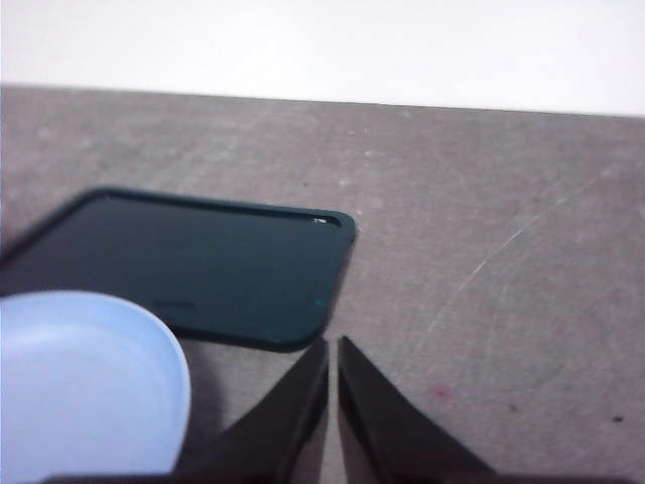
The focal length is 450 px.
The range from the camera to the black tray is 34.0 cm.
